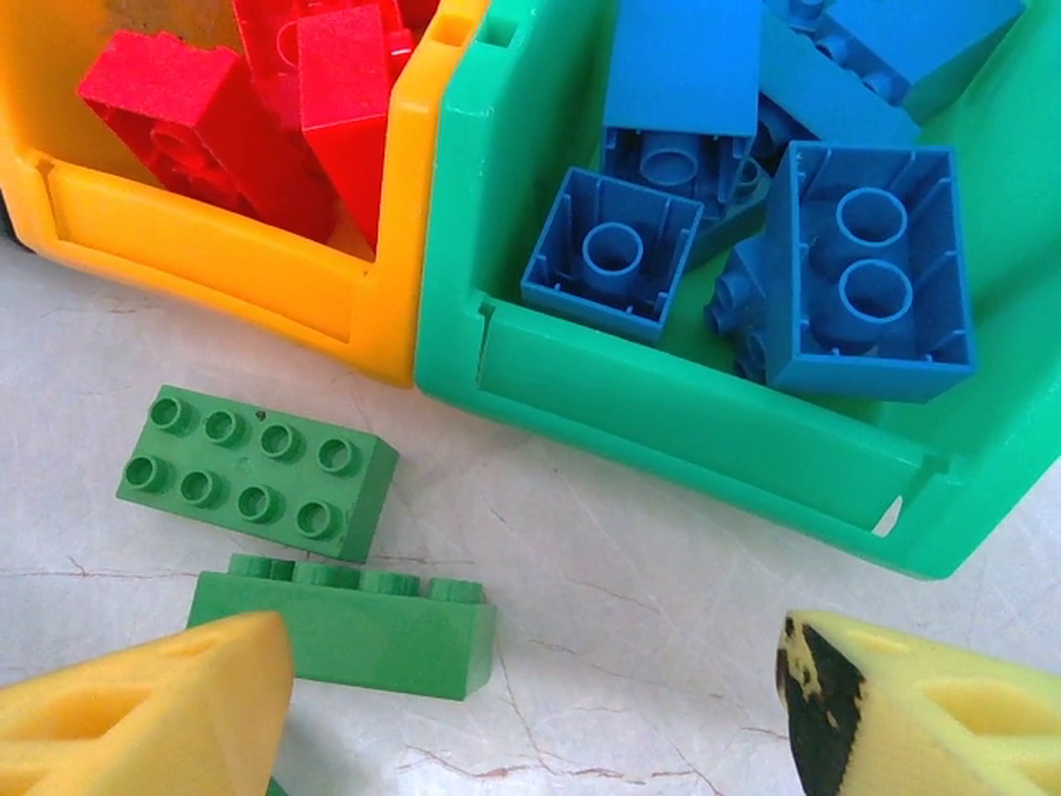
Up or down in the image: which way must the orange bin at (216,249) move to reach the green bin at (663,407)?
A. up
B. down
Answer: B
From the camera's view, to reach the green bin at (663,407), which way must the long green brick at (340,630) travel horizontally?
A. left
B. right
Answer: B
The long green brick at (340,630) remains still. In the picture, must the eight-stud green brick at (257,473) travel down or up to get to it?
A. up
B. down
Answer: B
